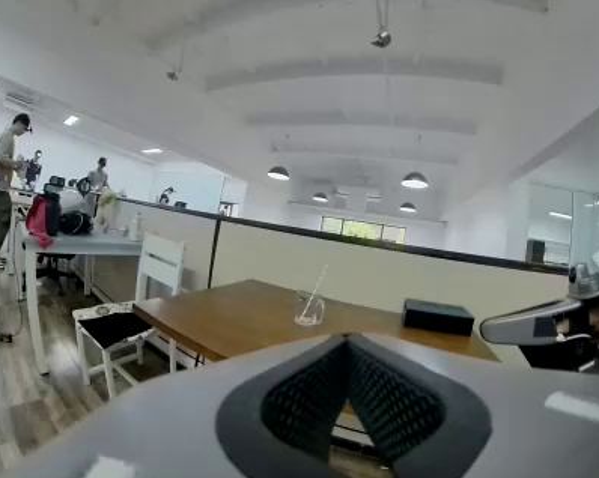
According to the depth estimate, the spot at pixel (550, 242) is 2.31 m from the camera.
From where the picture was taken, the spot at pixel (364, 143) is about 4.72 m away.
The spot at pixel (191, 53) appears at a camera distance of 3.04 m.
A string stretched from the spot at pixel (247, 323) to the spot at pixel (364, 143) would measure 5.01 m.
